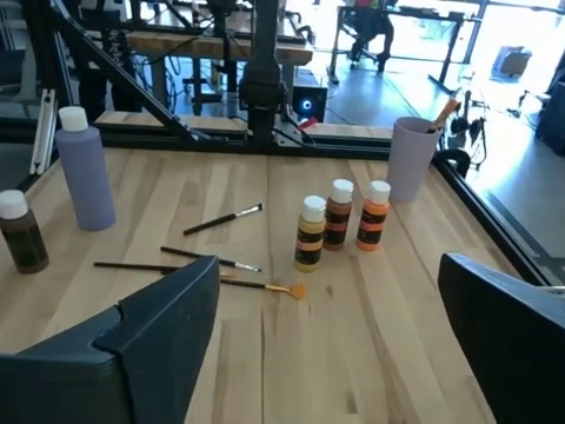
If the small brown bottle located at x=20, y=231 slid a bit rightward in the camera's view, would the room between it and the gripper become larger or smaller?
smaller

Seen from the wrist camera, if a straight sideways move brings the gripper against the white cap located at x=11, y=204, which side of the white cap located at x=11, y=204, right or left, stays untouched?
left

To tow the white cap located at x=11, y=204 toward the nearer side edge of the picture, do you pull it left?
yes

